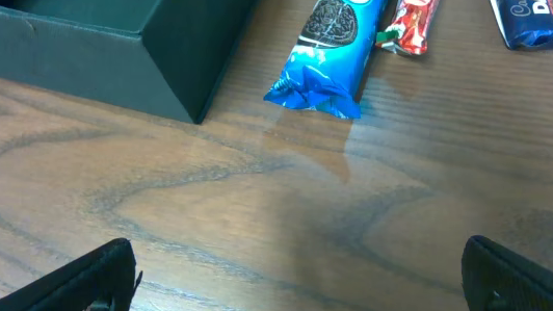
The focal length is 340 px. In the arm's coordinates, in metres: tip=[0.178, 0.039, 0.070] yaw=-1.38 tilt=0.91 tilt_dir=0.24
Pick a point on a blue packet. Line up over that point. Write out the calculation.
Blue packet: at (528, 21)
Where the gripper would land: (303, 286)
Error right in the picture: about 0.144 m
Error up in the picture: about 0.154 m
Picture right, in the arm's axes = (cos(yaw), sin(yaw)) = (cos(-1.38), sin(-1.38)) = (0.190, -0.982)
Picture up, in the arm's axes = (-sin(yaw), cos(yaw)) = (0.982, 0.190)
Move = error right * picture right + error up * picture up = 0.144 * (0.190, -0.982) + 0.154 * (0.982, 0.190) = (0.179, -0.112) m
New position = tip + move = (0.178, 0.039) + (0.179, -0.112) = (0.357, -0.073) m
Distance to move = sqrt(0.179^2 + (-0.112)^2) = 0.211 m
Already lined up (within 0.02 m)? 0.211 >= 0.02, so no
